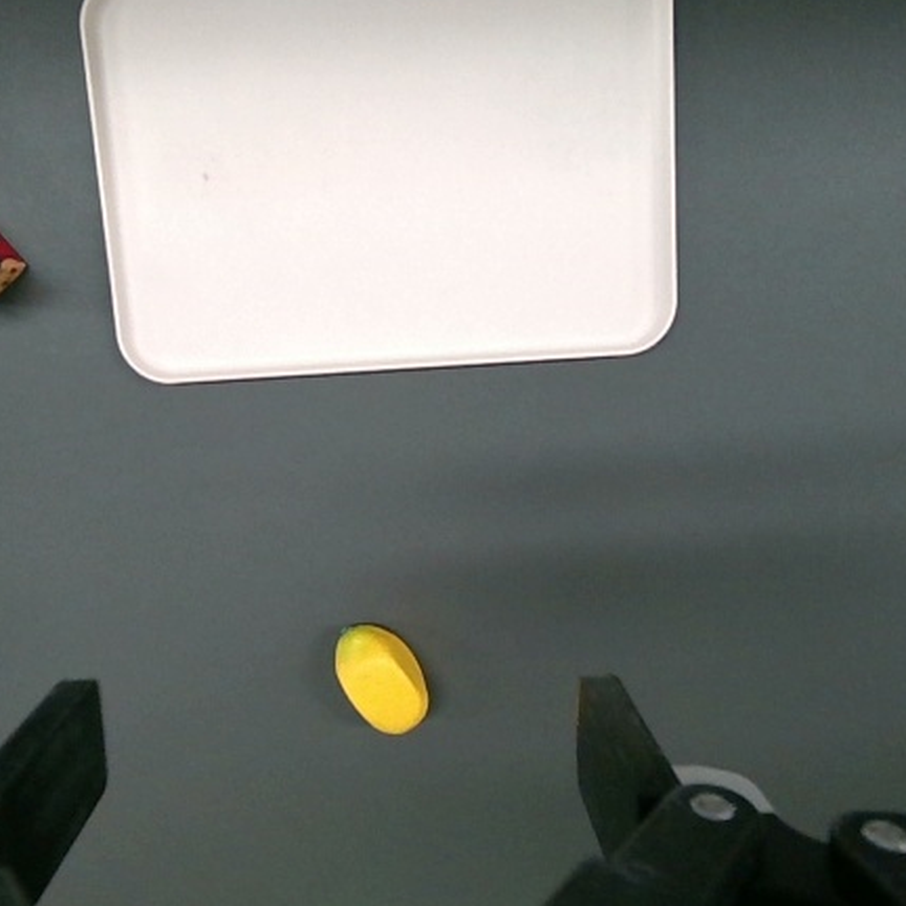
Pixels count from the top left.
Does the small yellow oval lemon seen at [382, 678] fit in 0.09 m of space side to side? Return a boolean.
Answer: true
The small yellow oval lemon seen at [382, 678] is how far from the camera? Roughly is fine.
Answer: 0.56 m
